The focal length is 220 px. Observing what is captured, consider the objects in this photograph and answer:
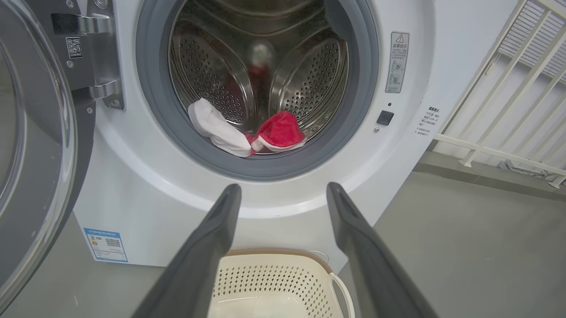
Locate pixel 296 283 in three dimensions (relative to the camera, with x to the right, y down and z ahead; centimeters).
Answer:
(2.9, 27.0, 50.4)

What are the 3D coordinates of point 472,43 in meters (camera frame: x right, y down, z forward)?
(0.233, -0.157, 0.254)

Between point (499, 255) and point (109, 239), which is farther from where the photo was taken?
point (499, 255)

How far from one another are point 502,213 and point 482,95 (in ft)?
2.30

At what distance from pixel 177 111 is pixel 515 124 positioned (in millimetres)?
1921

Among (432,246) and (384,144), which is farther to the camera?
(432,246)

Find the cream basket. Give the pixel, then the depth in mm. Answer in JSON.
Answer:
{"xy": [273, 278], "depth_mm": 491}

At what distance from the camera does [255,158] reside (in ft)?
1.22

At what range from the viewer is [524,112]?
4.127 ft

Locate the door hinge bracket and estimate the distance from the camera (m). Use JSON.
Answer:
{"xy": [99, 57], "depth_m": 0.227}

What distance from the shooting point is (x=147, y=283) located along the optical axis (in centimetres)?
43.9

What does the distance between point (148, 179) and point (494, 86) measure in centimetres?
173.8

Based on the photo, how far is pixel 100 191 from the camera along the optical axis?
1.112 ft

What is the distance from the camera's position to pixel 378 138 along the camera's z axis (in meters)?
0.34

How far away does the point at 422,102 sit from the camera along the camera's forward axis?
0.981 ft

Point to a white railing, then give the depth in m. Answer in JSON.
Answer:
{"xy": [508, 110], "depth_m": 1.236}

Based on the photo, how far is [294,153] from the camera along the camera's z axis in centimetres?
38.7

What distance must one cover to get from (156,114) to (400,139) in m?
0.36

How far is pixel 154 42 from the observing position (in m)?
0.25

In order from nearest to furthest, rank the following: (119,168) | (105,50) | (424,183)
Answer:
(105,50), (119,168), (424,183)

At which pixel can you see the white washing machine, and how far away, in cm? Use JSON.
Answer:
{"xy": [146, 207], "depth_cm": 36.7}
